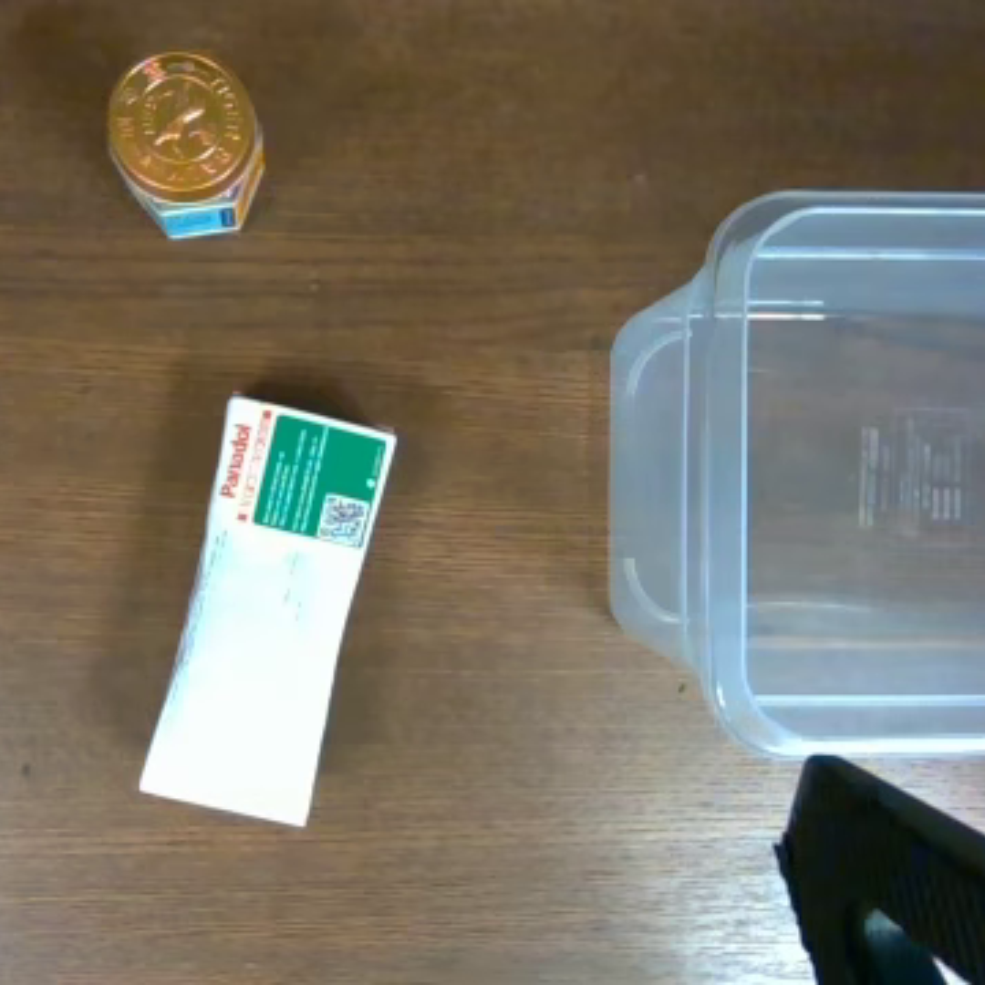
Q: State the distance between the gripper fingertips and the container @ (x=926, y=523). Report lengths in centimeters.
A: 29.4 cm
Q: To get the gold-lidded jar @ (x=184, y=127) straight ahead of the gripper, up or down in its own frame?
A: up
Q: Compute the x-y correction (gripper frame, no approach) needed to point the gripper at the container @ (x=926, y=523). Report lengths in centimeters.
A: right: 19.7 cm / down: 7.4 cm
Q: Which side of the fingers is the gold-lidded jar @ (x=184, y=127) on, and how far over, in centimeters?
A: left: 4.9 cm
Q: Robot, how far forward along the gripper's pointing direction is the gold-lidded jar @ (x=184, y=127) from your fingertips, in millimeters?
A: 187 mm
